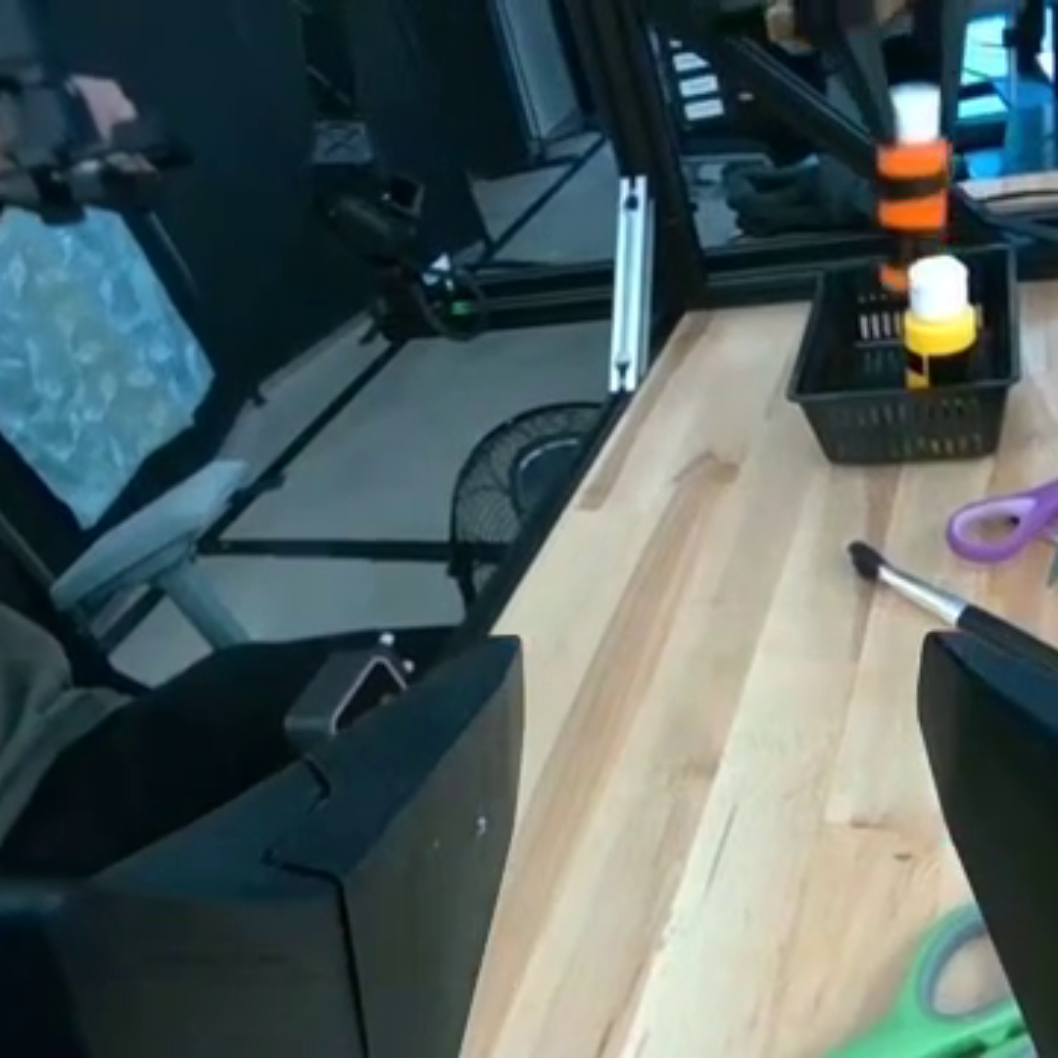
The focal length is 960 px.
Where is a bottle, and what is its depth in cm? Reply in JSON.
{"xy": [941, 312], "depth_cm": 45.0}
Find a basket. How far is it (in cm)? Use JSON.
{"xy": [877, 421], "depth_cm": 48.4}
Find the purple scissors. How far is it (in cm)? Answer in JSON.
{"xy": [994, 527], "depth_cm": 44.5}
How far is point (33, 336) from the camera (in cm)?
205.3
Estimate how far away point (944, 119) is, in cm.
46.6
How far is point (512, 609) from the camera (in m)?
0.490
